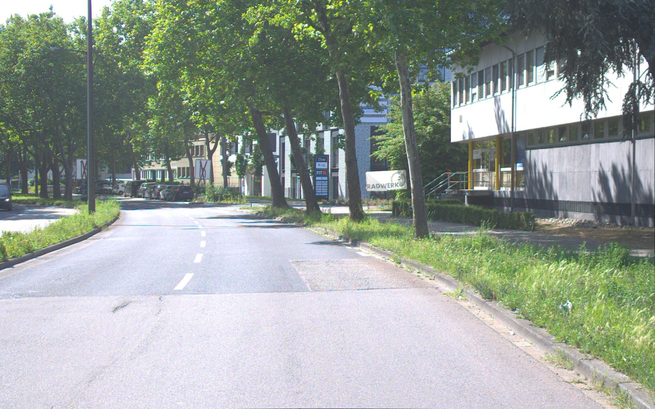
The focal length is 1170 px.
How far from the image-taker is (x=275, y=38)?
4910 cm

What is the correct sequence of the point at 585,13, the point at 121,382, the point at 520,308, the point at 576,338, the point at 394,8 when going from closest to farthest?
1. the point at 121,382
2. the point at 576,338
3. the point at 520,308
4. the point at 394,8
5. the point at 585,13

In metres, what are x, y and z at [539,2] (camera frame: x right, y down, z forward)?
(4.81, -4.42, 26.28)

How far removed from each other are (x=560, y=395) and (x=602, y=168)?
37326 millimetres

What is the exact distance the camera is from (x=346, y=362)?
9703 mm

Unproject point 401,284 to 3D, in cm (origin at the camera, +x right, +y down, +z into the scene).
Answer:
(107, 117, 1641)

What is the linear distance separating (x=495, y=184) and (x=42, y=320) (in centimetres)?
5096

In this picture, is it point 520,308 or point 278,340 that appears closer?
point 278,340

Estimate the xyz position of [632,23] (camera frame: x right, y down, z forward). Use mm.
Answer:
(6845, -3924, 26064)

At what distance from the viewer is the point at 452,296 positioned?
577 inches

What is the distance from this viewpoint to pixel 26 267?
70.7 feet

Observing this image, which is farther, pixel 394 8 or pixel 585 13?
pixel 585 13

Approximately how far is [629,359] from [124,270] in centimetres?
1294

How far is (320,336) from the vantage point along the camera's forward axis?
441 inches

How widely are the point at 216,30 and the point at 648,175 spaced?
1732 cm

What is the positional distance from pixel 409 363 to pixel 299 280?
26.3 ft

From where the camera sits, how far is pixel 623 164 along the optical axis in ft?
138

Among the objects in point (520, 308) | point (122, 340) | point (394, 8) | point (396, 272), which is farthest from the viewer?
point (394, 8)

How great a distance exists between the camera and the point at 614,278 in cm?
1442

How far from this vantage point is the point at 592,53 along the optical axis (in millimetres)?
28996

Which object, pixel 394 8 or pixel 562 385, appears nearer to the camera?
pixel 562 385

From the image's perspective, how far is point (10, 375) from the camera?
916 cm

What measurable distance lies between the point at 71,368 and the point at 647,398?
4559 millimetres
